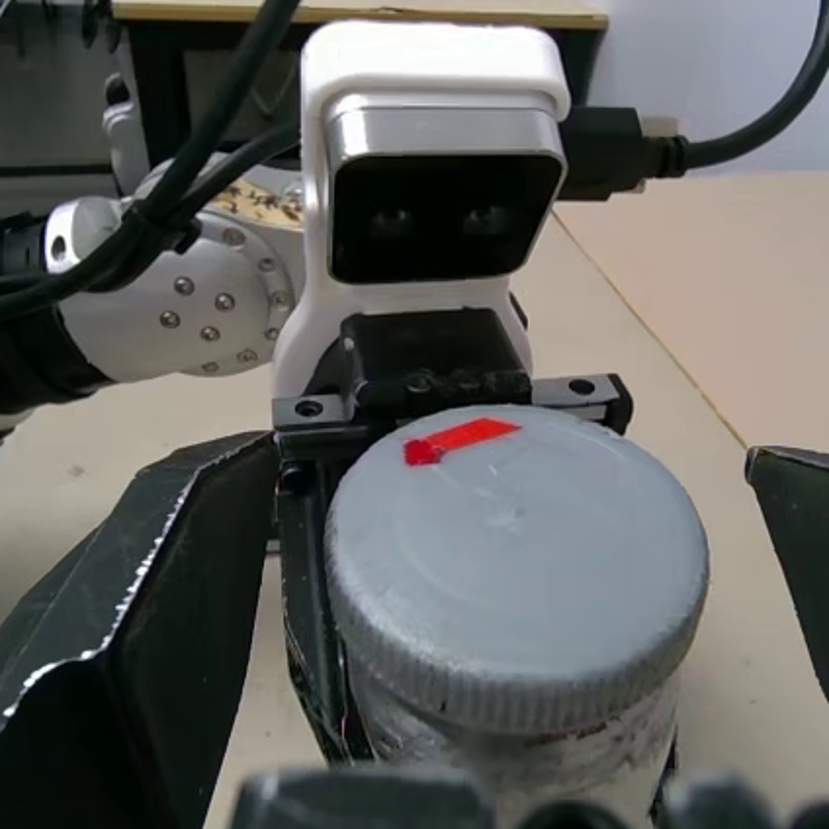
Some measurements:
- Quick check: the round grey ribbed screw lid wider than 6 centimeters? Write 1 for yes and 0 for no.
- 0
